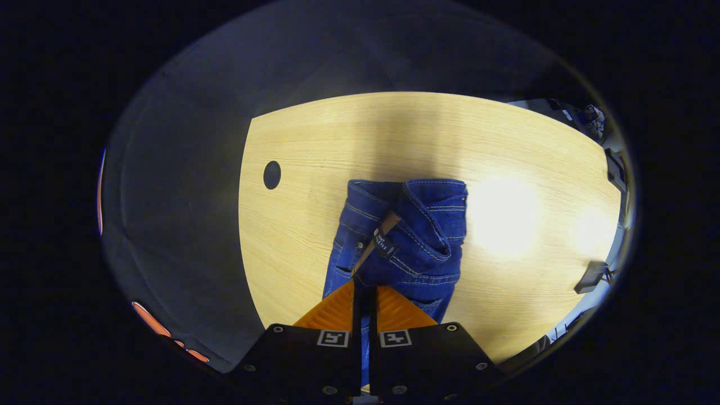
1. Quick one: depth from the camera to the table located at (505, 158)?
5.1 in.
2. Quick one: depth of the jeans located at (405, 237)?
4.7 in.
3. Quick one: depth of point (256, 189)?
11.8 in.
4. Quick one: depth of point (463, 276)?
6.5 in.
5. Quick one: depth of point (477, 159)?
5.7 in.
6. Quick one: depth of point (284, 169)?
10.0 in.
